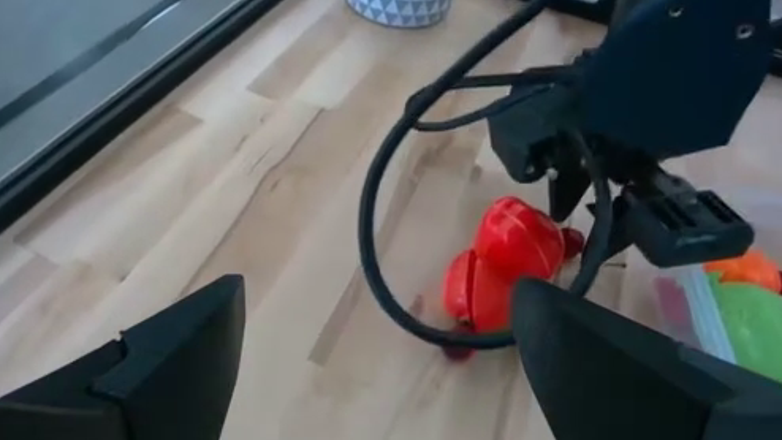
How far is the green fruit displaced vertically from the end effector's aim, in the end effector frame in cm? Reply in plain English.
According to the wrist camera, the green fruit sits relative to the claw's center line at 10.6 centimeters down.

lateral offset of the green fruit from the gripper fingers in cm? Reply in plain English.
Centering the tool tip on the green fruit calls for a sideways translation of 23.2 centimeters right.

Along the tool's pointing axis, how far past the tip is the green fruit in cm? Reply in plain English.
Looking down the gripper's axis, the fingertips are behind the green fruit by 14.2 centimeters.

